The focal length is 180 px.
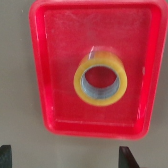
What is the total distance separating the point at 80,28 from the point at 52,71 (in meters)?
0.12

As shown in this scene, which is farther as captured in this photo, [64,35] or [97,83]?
[97,83]

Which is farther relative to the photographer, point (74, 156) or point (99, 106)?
point (74, 156)

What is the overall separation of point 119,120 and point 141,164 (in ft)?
0.58

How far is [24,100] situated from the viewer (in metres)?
0.49

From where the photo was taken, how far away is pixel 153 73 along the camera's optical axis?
387 mm

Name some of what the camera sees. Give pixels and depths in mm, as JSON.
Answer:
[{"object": "tape", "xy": [79, 83], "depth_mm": 391}, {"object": "tray", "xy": [68, 31], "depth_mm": 393}]

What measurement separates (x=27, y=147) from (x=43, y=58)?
0.31 metres

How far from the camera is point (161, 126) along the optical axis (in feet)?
1.57

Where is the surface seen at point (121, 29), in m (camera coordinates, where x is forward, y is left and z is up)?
(0.379, -0.077, 0.113)

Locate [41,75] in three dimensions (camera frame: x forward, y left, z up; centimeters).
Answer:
(41.5, 9.8, 2.0)

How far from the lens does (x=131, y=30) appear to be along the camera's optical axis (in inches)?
14.88

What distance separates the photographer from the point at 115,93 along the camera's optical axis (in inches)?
15.38

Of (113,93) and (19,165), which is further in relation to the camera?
(19,165)

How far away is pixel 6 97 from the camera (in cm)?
49.1

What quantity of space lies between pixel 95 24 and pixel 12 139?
0.42 metres

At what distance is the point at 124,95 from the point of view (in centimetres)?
44.8

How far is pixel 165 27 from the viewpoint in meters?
0.34
